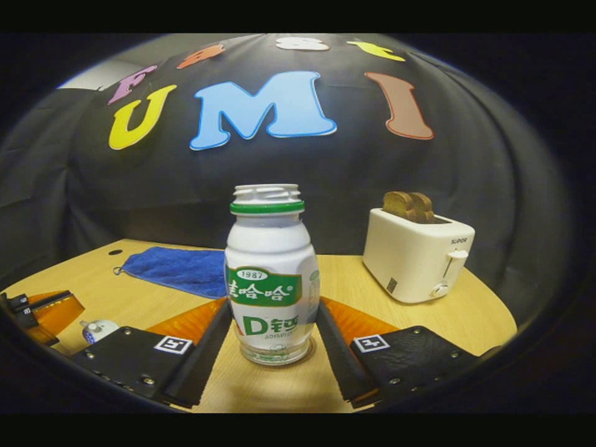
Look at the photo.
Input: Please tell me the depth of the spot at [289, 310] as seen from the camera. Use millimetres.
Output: The spot at [289, 310] appears at a camera distance of 101 millimeters.
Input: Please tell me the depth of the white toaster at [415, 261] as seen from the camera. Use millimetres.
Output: The white toaster at [415, 261] appears at a camera distance of 230 millimeters.
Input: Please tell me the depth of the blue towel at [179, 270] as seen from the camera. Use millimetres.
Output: The blue towel at [179, 270] appears at a camera distance of 300 millimeters.
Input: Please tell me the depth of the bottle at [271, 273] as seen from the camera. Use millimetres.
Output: The bottle at [271, 273] appears at a camera distance of 94 millimeters.
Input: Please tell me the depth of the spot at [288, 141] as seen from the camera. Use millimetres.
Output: The spot at [288, 141] appears at a camera distance of 364 millimeters.
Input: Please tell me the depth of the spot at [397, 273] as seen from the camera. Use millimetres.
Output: The spot at [397, 273] appears at a camera distance of 268 millimeters.
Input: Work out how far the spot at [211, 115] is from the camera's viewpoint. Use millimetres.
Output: From the viewpoint of this photo, the spot at [211, 115] is 337 millimeters away.
